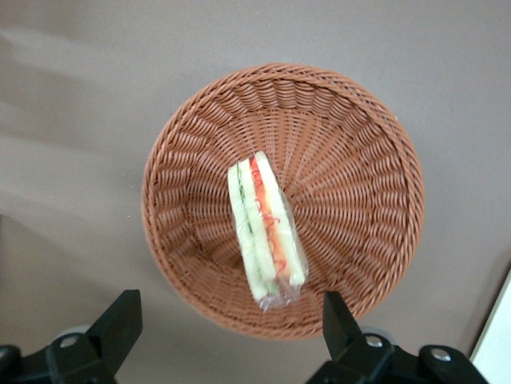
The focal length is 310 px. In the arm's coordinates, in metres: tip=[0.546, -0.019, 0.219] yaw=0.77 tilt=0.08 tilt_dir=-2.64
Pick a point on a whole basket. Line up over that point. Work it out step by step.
Whole basket: at (341, 154)
Spot straight below the gripper: (253, 234)
Offset right in the picture ≈ 0.092 m
Offset up in the picture ≈ 0.071 m
Picture right, in the arm's axes = (cos(yaw), sin(yaw)) = (cos(0.77), sin(0.77)) = (0.718, 0.696)
Picture up, in the arm's axes = (-sin(yaw), cos(yaw)) = (-0.696, 0.718)
Move = offset right * picture right + offset up * picture up = 0.092 * (0.718, 0.696) + 0.071 * (-0.696, 0.718) = (0.017, 0.115) m
Target = tip + move = (0.546, -0.019) + (0.017, 0.115) = (0.563, 0.096) m
Length of the move = sqrt(0.017^2 + 0.115^2) = 0.116 m
Lined up before moving (within 0.02 m)? 0.116 >= 0.02, so no
